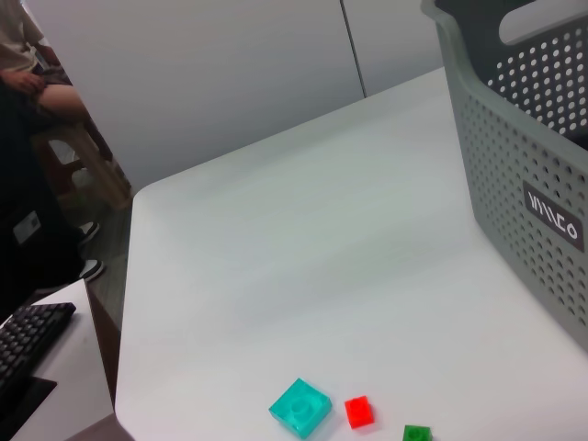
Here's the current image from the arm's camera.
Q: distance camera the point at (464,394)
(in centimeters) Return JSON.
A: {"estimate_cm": 35.8}
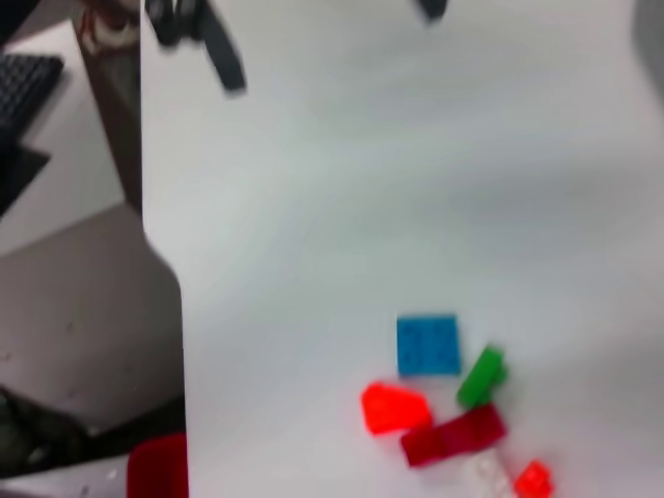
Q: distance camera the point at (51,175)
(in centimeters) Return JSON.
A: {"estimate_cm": 74.2}
